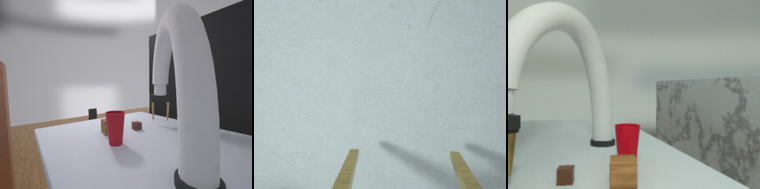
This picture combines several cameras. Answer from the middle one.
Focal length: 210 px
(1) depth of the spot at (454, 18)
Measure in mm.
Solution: 133
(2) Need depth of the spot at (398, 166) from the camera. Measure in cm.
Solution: 17.8
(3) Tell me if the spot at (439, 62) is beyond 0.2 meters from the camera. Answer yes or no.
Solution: no
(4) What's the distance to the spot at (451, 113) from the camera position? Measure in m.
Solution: 0.157
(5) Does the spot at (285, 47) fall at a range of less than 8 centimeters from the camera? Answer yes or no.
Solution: no
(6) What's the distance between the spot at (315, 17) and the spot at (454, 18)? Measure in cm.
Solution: 8.9
